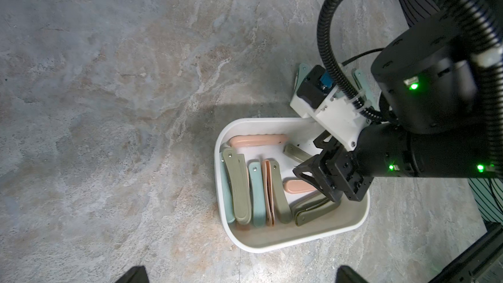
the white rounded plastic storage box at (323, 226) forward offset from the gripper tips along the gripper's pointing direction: 16.9 cm
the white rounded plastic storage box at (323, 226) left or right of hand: right
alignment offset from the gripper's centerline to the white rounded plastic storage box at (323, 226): right by 13.4 cm and down by 12.9 cm
